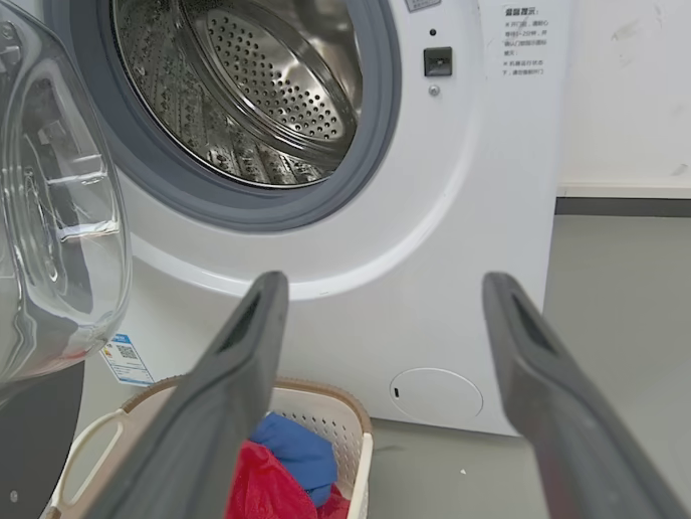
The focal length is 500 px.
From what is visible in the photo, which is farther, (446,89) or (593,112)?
(593,112)

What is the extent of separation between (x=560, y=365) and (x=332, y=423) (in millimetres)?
523

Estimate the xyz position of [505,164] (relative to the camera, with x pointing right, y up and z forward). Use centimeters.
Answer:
(13.1, 7.8, 40.2)

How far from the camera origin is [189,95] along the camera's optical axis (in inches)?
31.30

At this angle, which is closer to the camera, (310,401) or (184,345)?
(310,401)

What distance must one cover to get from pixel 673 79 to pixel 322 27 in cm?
62.4

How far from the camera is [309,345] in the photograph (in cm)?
60.1

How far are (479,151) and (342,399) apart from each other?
30.4 cm

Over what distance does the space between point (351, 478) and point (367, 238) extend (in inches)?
11.41

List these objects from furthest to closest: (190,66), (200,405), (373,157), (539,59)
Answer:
(190,66) → (373,157) → (539,59) → (200,405)

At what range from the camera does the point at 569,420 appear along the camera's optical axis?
0.244ft

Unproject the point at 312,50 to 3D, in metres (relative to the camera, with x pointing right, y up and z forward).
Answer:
(-0.052, 0.330, 0.791)

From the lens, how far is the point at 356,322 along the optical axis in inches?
21.92

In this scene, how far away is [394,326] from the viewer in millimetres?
546

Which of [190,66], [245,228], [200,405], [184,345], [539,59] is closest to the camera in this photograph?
[200,405]

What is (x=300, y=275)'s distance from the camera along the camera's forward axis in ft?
1.829

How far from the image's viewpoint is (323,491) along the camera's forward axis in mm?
546

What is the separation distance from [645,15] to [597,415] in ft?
3.190

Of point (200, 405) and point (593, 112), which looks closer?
point (200, 405)

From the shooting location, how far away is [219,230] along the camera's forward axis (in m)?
0.557

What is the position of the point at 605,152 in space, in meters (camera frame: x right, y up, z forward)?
(0.509, 0.211, 0.949)

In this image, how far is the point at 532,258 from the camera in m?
0.449

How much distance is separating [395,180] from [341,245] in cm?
9.8
